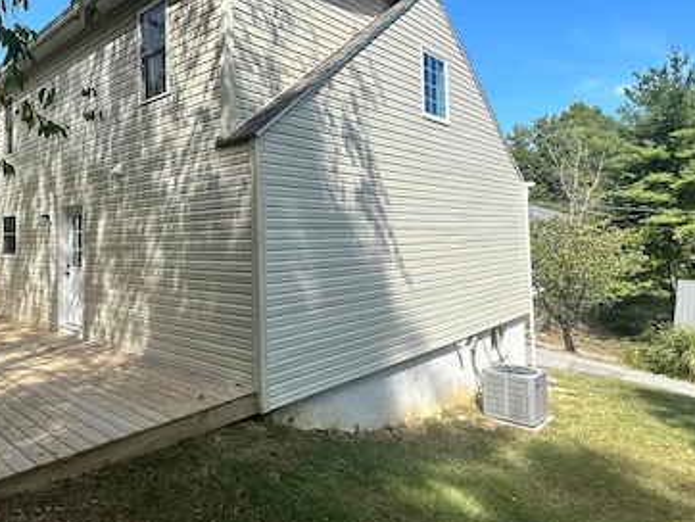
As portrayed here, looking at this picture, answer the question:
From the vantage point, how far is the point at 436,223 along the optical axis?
9197mm

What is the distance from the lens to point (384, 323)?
306 inches

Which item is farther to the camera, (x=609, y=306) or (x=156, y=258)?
(x=609, y=306)

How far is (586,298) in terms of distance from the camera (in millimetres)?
23613

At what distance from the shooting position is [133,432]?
4.45 m

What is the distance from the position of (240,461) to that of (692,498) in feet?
17.0

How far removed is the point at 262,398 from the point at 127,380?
63.4 inches

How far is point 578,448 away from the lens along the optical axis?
27.7ft

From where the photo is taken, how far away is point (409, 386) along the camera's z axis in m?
8.75

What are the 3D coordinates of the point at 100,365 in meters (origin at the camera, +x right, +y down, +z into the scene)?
(-3.14, 1.33, 6.58)

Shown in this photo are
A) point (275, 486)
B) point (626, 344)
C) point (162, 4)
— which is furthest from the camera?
point (626, 344)

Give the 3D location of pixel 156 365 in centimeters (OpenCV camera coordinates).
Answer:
(-243, 132, 668)

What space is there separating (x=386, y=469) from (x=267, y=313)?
1.89 m

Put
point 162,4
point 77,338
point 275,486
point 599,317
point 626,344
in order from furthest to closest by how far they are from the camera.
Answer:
1. point 599,317
2. point 626,344
3. point 77,338
4. point 162,4
5. point 275,486

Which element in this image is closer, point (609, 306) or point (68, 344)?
point (68, 344)

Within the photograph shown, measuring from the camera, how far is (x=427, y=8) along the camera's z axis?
8.94 metres

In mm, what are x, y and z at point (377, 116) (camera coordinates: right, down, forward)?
(378, -2049, 7646)

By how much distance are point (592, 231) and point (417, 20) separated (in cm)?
1775

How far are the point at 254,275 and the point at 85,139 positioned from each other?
15.1ft

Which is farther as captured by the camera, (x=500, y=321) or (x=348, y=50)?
(x=500, y=321)

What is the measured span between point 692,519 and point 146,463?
533 centimetres

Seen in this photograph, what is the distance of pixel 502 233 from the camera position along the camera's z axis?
473 inches

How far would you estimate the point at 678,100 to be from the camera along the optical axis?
92.6ft
